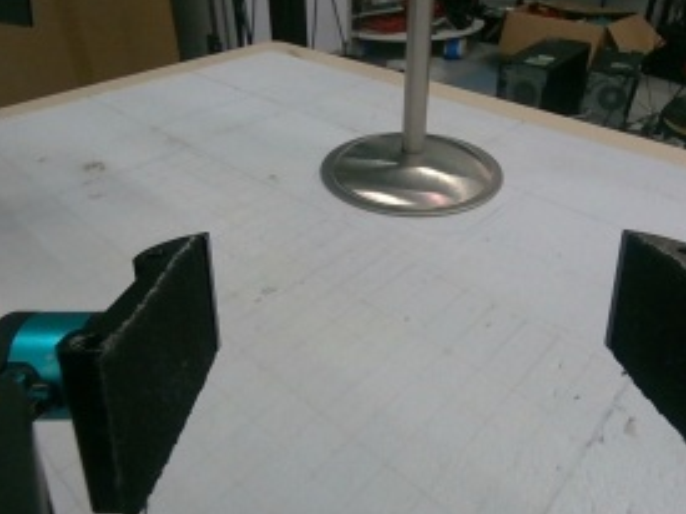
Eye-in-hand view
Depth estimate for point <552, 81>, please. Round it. roughly 172 centimetres
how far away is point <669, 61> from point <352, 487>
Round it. roughly 306 centimetres
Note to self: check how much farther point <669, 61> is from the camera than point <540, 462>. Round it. roughly 237 centimetres
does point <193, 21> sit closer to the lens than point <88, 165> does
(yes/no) no
